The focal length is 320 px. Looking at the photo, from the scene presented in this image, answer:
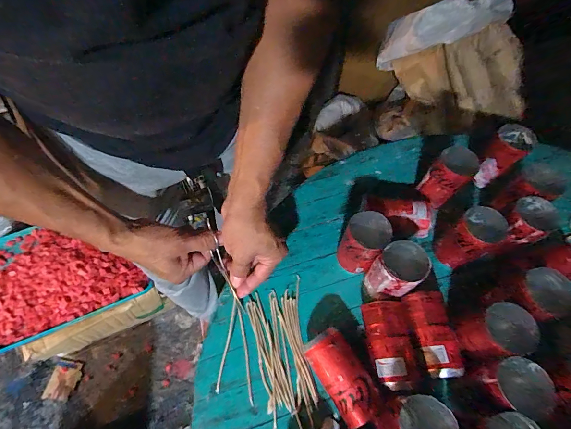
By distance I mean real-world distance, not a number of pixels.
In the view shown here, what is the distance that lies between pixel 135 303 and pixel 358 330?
0.717 m

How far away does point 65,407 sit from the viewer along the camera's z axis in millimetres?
997

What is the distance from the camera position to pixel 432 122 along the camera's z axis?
1.219 m

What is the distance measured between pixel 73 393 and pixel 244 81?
1.162m

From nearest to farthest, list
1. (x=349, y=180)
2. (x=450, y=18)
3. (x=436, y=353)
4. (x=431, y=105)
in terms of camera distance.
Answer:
(x=436, y=353)
(x=349, y=180)
(x=450, y=18)
(x=431, y=105)

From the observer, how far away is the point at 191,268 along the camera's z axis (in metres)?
0.441

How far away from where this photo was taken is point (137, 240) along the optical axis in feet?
1.299

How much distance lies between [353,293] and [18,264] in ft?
3.274

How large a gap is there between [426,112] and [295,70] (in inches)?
41.14

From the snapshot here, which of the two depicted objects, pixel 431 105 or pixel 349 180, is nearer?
pixel 349 180

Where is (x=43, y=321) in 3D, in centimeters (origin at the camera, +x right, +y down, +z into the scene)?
(-66.0, 29.2, 85.6)

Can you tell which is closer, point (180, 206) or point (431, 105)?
point (180, 206)

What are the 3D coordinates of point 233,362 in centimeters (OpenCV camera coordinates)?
(-6.6, 18.6, 40.6)

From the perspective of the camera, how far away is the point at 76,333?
2.848ft

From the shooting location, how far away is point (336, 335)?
1.266 feet

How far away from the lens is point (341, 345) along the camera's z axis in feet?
1.242

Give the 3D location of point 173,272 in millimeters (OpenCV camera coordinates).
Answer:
(-148, 77, 420)

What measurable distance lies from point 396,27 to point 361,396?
115.1 cm

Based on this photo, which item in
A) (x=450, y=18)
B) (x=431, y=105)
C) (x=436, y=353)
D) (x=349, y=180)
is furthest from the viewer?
(x=431, y=105)

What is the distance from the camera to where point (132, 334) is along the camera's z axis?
3.695 feet

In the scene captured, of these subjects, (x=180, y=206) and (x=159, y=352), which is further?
(x=159, y=352)

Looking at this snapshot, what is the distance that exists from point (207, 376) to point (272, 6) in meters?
0.428

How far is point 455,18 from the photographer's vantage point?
1.025 m
